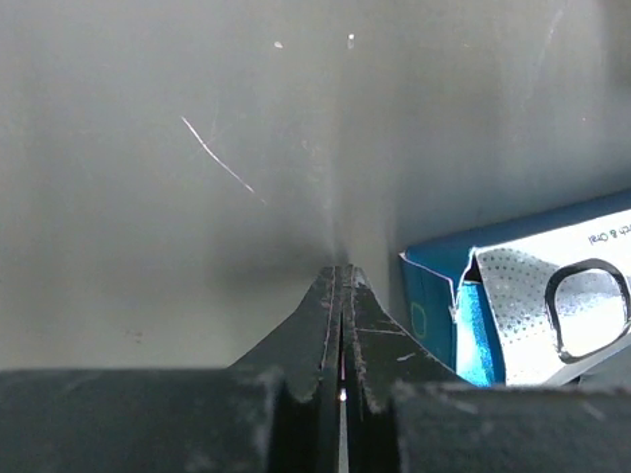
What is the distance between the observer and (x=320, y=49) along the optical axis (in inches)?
5.62

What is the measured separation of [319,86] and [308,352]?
0.272 ft

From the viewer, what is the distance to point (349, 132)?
0.149m

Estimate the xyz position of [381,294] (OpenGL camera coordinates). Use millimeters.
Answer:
(20, -18, -161)

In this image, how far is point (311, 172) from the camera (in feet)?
0.485

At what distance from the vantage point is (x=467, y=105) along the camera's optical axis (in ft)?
0.523

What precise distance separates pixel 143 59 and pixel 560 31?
13.0 centimetres

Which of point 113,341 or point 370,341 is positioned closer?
point 370,341

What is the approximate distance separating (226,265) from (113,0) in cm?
7.2

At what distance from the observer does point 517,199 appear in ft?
0.559

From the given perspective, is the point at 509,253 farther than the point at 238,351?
No

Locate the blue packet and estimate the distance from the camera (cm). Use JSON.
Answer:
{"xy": [581, 293], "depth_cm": 12.6}

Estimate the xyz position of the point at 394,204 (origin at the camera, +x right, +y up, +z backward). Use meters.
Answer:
(0.024, 0.010, -0.157)

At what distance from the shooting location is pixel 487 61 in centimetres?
15.9

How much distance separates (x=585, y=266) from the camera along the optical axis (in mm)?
127

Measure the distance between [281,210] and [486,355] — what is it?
0.065 meters

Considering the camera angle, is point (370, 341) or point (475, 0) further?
point (475, 0)

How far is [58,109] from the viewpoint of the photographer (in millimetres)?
126
